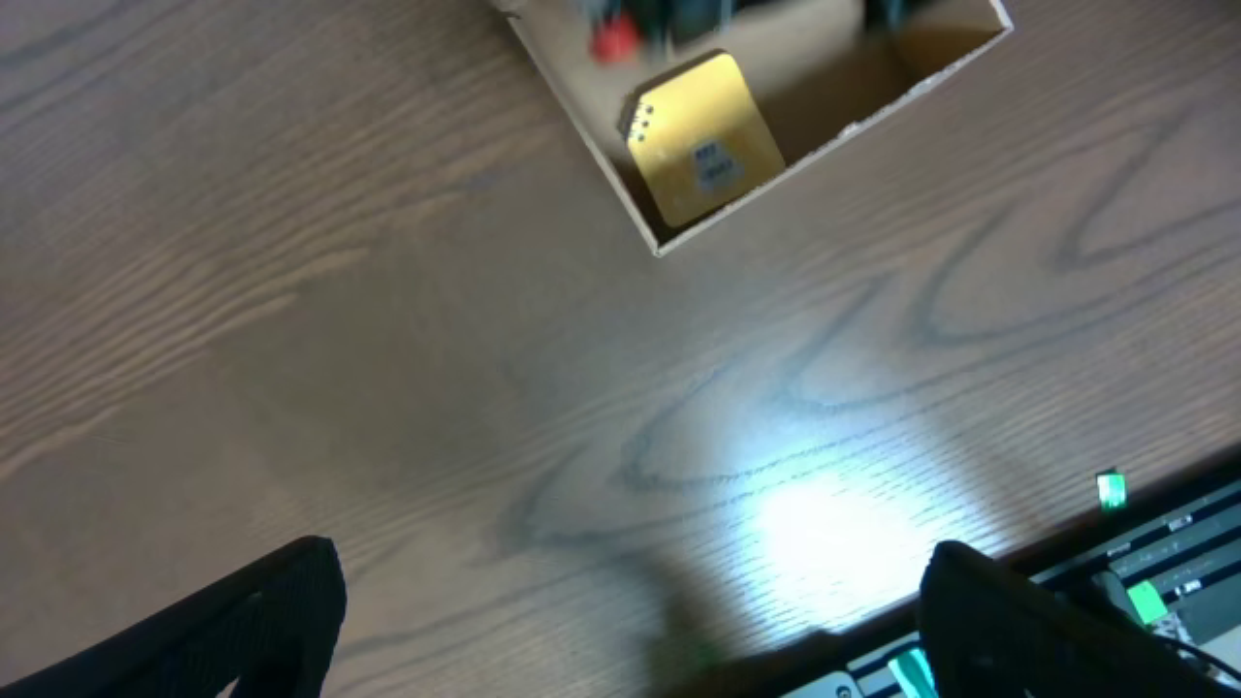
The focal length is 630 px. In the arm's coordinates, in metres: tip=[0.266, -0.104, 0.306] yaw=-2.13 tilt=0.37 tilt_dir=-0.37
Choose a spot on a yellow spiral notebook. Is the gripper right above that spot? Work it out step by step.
Yellow spiral notebook: at (700, 138)
Where the gripper would land: (659, 357)
Offset right in the image ≈ 0.022 m
Offset up in the image ≈ 0.136 m
Image right, in the arm's axes = (cos(yaw), sin(yaw)) = (cos(-2.13), sin(-2.13)) = (-0.531, -0.848)
Image up, in the arm's axes = (-sin(yaw), cos(yaw)) = (0.848, -0.531)
Move = offset right × image right + offset up × image up = 0.022 × (-0.531, -0.848) + 0.136 × (0.848, -0.531) = (0.104, -0.091) m
Goal = tip + move = (0.266, -0.104) + (0.104, -0.091) = (0.370, -0.195) m
Distance to move = √(0.104² + (-0.091)²) = 0.138 m
Lined up (within 0.02 m)? 0.138 ≥ 0.02, so no
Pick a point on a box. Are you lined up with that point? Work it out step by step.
Box: at (834, 74)
Where the gripper would land: (659, 357)
Offset right in the image ≈ 0.104 m
Offset up in the image ≈ 0.176 m
Image right, in the arm's axes = (cos(yaw), sin(yaw)) = (cos(-2.13), sin(-2.13)) = (-0.531, -0.848)
Image up, in the arm's axes = (-sin(yaw), cos(yaw)) = (0.848, -0.531)
Move = offset right × image right + offset up × image up = 0.104 × (-0.531, -0.848) + 0.176 × (0.848, -0.531) = (0.094, -0.182) m
Goal = tip + move = (0.266, -0.104) + (0.094, -0.182) = (0.360, -0.286) m
Distance to move = √(0.094² + (-0.182)²) = 0.205 m
Lined up (within 0.02 m)? 0.205 ≥ 0.02, so no
